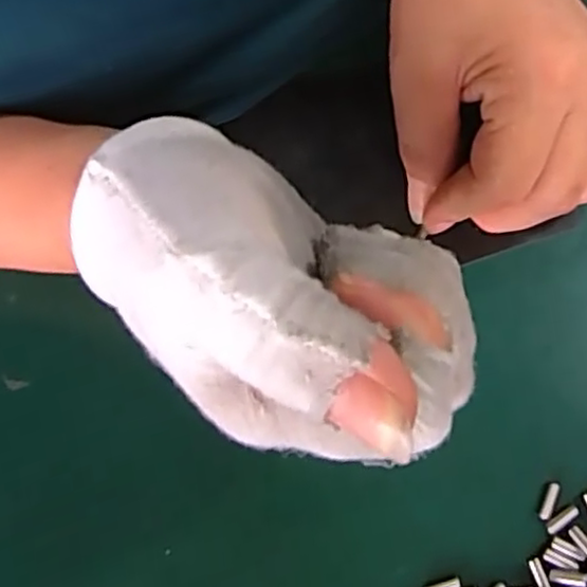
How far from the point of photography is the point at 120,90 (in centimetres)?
23.1

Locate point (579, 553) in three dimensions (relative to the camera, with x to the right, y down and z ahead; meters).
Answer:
(0.104, 0.095, 0.252)

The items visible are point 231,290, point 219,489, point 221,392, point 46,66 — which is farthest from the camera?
point 219,489

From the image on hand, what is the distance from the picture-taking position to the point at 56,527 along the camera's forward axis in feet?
0.91

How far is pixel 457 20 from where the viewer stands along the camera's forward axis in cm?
23.5

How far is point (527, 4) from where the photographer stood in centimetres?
22.4

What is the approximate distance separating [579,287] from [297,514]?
14.4 cm

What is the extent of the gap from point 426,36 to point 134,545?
0.21 m

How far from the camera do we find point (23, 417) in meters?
0.29

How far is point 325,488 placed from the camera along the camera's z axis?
10.53 inches

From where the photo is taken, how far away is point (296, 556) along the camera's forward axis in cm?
26.3

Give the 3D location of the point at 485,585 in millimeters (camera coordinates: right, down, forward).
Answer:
(70, 106, 255)

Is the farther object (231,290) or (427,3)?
(427,3)

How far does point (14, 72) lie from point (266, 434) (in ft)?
0.41

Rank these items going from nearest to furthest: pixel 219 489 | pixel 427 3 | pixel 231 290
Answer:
pixel 231 290
pixel 427 3
pixel 219 489

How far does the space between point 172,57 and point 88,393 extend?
13.5 centimetres

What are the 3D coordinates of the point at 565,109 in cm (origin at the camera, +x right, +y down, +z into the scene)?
(9.0, -6.1, 22.9)

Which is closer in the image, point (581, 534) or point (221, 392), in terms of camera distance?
point (221, 392)

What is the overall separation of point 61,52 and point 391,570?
0.20 m

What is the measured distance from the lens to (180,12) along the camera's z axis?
0.693ft

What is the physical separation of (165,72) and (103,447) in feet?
0.47

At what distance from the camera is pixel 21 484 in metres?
0.28
